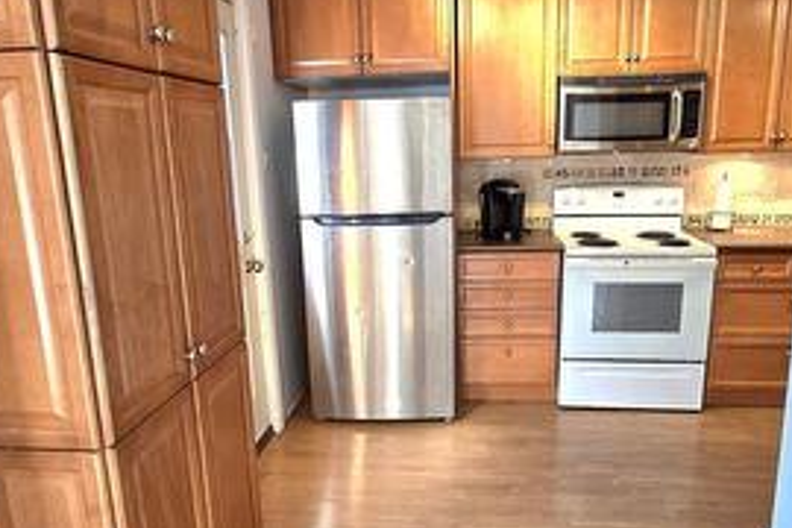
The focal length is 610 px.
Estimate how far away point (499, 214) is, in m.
3.477
